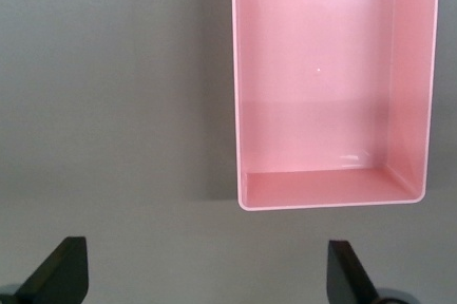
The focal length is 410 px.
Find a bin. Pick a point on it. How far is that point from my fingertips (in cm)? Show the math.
Where the fingertips would meet: pixel (211, 247), depth ≈ 16.4 cm
Bin: pixel (415, 65), depth ≈ 52.7 cm
Ahead = object depth - fingertip depth = 52.7 - 16.4 = 36.3 cm
Right of the fingertips ≈ 24.0 cm
Down from the fingertips ≈ -10.2 cm
Straight-line distance = √(ahead² + right² + down²) = √(36.3² + 24.0² + (-10.2)²) = 44.7 cm
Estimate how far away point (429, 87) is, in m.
0.498
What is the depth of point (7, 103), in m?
0.581
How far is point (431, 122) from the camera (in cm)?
60.8
